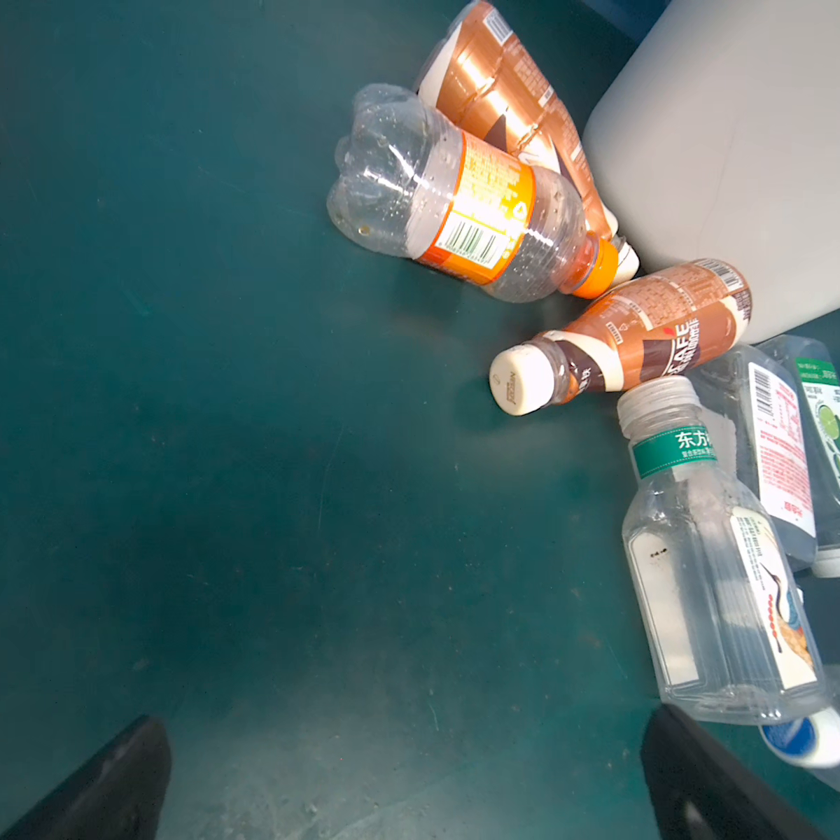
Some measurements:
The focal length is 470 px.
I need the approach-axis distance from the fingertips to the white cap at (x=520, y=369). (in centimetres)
15.9 centimetres
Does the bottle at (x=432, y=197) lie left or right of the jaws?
right
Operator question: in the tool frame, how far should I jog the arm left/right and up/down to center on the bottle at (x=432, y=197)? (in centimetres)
1.6 centimetres right, 9.0 centimetres up
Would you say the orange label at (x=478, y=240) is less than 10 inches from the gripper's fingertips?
yes
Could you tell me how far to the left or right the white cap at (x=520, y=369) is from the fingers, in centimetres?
6.0 centimetres right
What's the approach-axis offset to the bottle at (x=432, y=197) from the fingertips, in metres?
0.164 metres
